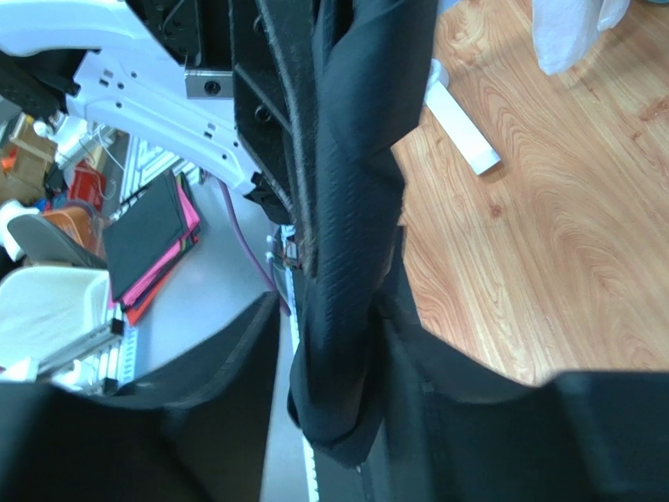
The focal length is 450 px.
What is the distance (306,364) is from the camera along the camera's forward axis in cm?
12.1

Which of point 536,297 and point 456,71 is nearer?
point 536,297

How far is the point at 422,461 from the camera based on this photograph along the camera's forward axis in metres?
0.070

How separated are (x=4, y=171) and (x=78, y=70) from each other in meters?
3.436

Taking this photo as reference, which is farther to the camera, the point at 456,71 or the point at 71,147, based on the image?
the point at 71,147

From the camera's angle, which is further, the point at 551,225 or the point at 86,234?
the point at 86,234

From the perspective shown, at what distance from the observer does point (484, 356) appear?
0.428m

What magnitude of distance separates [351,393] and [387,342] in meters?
0.025

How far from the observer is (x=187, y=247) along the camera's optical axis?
0.787m

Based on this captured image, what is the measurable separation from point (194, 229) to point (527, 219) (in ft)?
1.814

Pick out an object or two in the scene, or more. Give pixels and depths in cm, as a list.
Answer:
- napkin (571, 33): 42.8 cm

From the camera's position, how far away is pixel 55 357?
885 millimetres

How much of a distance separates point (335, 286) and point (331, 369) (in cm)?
2.5

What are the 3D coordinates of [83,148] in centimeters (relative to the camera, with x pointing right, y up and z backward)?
(-74.1, 30.4, -130.8)

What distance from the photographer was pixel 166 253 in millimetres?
792

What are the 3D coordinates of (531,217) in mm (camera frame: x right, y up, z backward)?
(199, 34, -455)

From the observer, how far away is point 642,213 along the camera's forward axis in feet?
1.301

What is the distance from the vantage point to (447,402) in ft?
0.195
